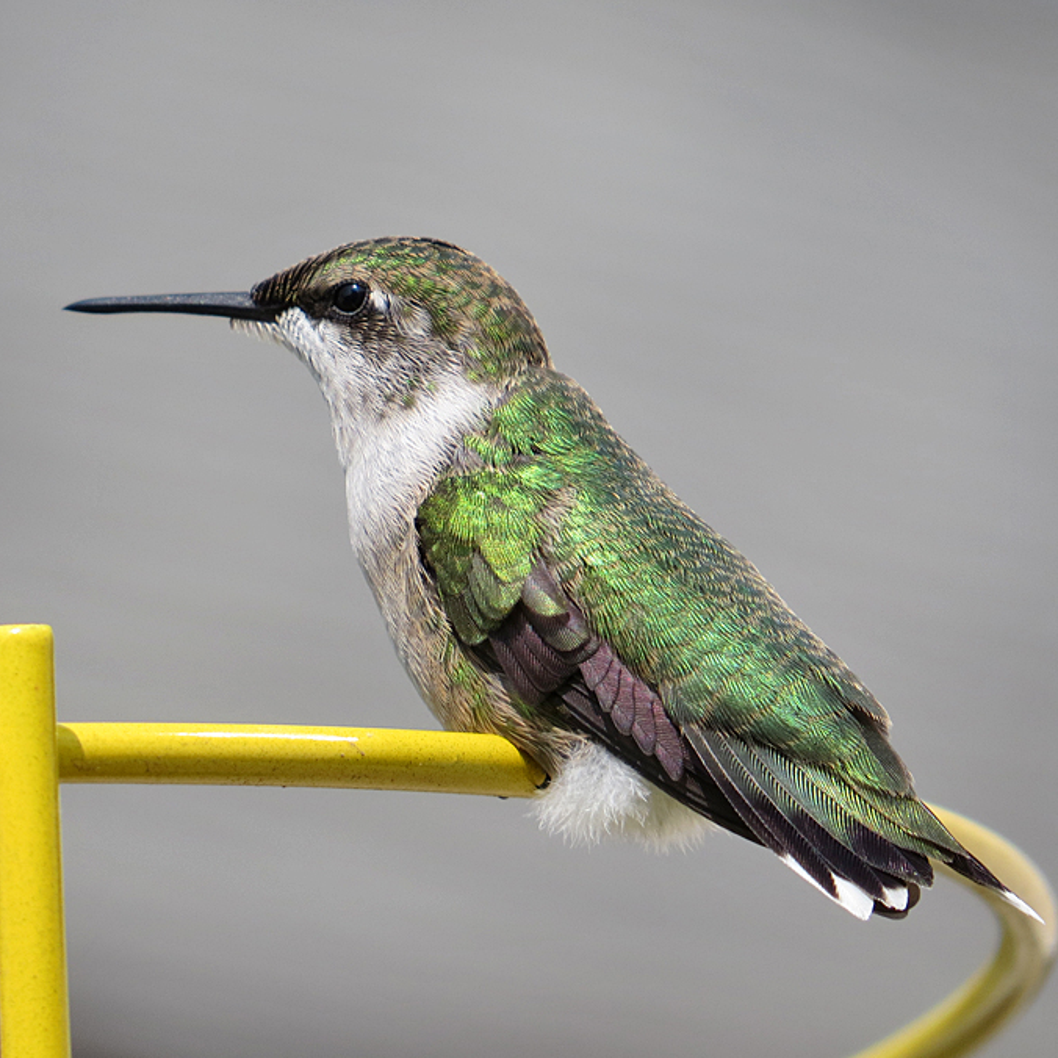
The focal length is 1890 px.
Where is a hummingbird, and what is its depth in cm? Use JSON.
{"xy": [576, 582], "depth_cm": 13.8}
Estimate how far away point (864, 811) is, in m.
0.130
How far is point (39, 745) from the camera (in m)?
0.097
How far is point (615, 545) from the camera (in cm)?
13.9
